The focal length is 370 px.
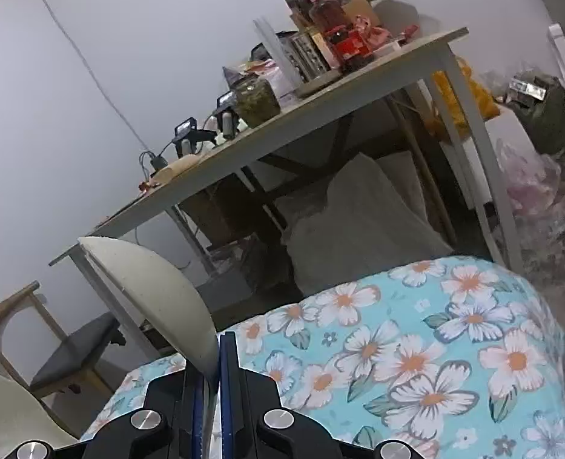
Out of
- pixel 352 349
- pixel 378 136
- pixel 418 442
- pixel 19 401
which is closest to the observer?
pixel 19 401

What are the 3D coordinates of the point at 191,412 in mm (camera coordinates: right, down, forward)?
(-21, 44, 81)

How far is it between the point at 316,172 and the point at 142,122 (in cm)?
120.8

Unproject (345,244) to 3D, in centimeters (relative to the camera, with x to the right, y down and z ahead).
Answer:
(20.5, 4.6, 120.0)

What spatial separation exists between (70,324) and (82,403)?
14.00 inches

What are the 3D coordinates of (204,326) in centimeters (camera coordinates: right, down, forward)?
(-2.1, 2.6, 9.7)

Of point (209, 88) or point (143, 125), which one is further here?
point (143, 125)

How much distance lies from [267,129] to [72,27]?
85.80 inches

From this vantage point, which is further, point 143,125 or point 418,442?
point 143,125

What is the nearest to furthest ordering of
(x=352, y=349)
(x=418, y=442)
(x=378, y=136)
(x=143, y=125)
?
(x=418, y=442)
(x=352, y=349)
(x=378, y=136)
(x=143, y=125)

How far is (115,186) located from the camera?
193.6cm

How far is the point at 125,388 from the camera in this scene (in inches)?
20.19

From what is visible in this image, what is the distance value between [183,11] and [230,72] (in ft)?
2.133

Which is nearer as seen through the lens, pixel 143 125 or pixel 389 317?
pixel 389 317

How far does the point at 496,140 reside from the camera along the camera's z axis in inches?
45.08

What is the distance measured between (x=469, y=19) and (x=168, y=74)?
1.676m

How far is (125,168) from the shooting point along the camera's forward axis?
6.730 feet

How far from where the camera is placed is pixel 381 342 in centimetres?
34.1

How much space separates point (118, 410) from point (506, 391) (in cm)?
49.9

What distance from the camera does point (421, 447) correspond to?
214mm

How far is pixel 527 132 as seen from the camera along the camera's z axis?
123.8 cm

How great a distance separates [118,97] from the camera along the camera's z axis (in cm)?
210.2

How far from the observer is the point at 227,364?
0.096 meters
